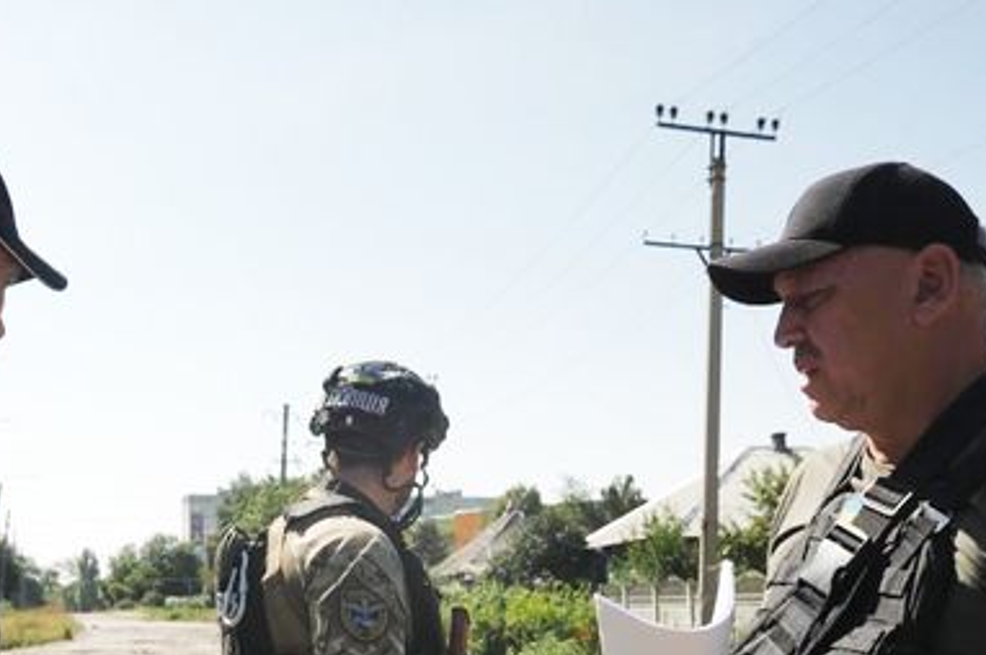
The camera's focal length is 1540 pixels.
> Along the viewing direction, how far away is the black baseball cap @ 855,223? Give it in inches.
I'd say 64.1 in.
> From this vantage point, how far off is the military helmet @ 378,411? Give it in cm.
Maybe 274.1 cm.
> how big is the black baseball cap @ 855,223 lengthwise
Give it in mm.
Around 284 mm, longest side.
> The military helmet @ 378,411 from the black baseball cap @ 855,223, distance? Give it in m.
About 1.227 m, straight-line.
